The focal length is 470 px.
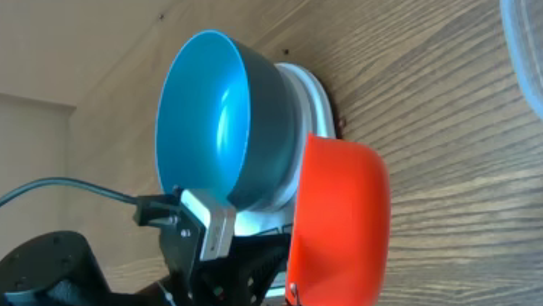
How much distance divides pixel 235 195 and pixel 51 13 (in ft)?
1.756

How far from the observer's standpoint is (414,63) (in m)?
0.360

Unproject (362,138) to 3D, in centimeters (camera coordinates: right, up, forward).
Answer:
(7.8, 1.2, 39.5)

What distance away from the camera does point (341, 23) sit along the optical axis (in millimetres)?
430

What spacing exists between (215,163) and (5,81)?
65.2 centimetres

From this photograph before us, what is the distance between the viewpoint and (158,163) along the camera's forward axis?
1.537 ft

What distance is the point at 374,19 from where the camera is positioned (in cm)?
39.8

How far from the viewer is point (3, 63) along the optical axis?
867 mm

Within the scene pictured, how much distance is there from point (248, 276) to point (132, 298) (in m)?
0.086

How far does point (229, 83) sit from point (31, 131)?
0.742 metres

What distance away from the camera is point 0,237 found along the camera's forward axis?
0.982 meters

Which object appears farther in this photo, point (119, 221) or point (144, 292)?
point (119, 221)

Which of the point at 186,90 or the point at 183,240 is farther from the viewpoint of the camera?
the point at 186,90

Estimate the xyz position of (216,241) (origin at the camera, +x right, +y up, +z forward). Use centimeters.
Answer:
(-3.8, -6.2, 32.8)

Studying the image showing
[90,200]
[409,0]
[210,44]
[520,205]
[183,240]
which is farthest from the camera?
[90,200]

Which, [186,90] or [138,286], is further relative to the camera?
[138,286]

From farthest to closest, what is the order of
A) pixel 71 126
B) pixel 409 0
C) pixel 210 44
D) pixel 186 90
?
1. pixel 71 126
2. pixel 186 90
3. pixel 210 44
4. pixel 409 0

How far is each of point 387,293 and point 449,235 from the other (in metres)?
0.073

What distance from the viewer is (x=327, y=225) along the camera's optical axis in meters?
0.133

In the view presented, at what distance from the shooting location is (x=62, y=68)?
35.49 inches

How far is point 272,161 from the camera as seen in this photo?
14.88 inches

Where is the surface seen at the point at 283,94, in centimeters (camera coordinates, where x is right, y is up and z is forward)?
(1.0, 4.7, 38.6)

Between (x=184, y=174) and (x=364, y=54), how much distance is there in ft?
0.682
